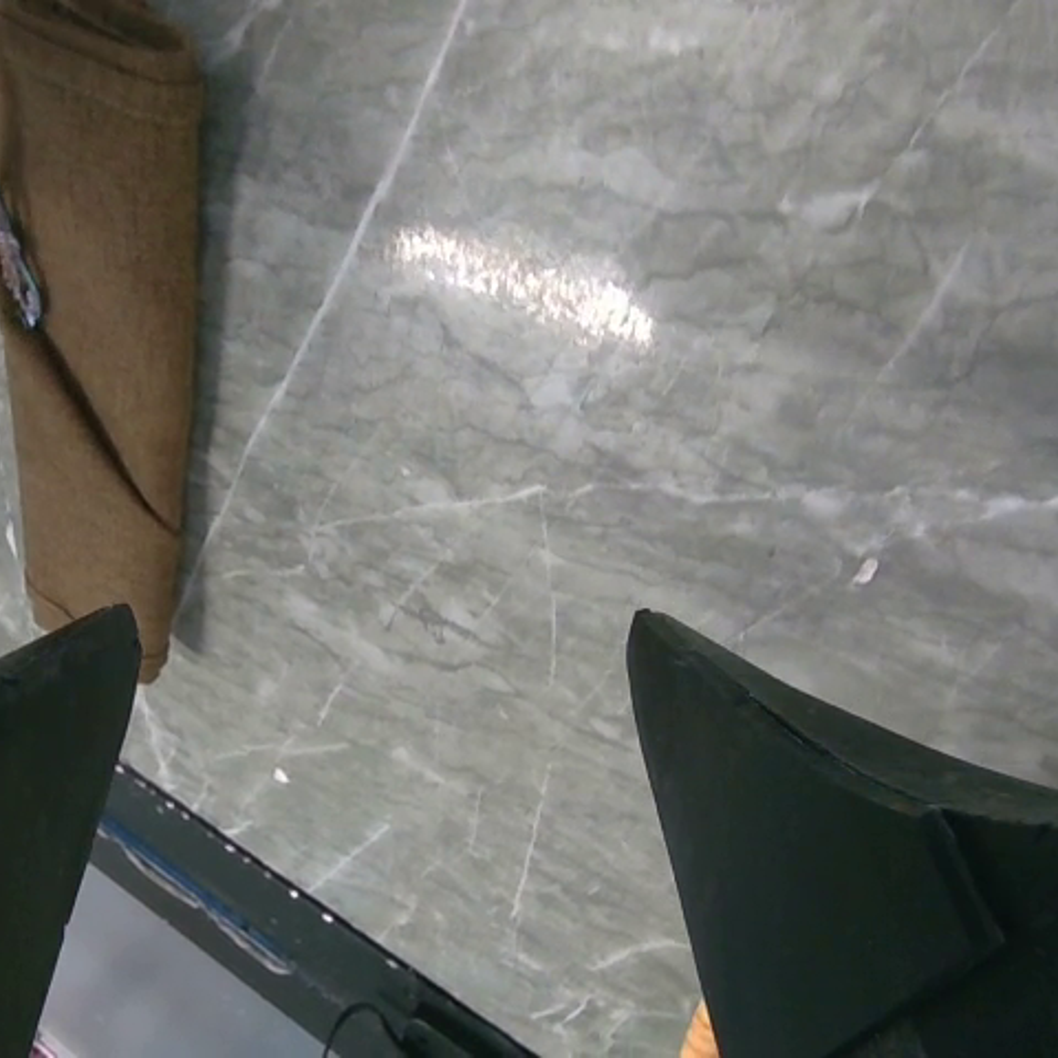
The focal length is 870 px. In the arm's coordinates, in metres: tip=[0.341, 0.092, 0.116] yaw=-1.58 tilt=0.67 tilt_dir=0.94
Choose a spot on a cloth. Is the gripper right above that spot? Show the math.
Cloth: at (87, 87)
Where the gripper would land: (609, 433)
Error right in the image ≈ -0.141 m
Error up in the image ≈ 0.081 m
Image right, in the arm's axes = (cos(yaw), sin(yaw)) = (cos(-1.58), sin(-1.58)) = (-0.009, -1.000)
Image up, in the arm's axes = (-sin(yaw), cos(yaw)) = (1.000, -0.009)
Move = error right × image right + error up × image up = -0.141 × (-0.009, -1.000) + 0.081 × (1.000, -0.009) = (0.082, 0.140) m
New position = tip + move = (0.341, 0.092) + (0.082, 0.140) = (0.423, 0.232) m
Distance to move = √(0.082² + 0.140²) = 0.162 m
Lined up (within 0.02 m)? 0.162 ≥ 0.02, so no
